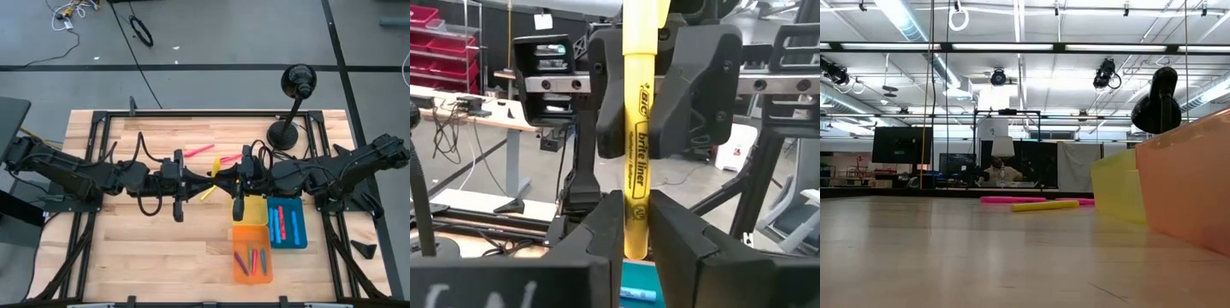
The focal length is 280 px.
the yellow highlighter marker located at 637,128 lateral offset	Left 2 millimetres
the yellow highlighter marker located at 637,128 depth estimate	89 millimetres
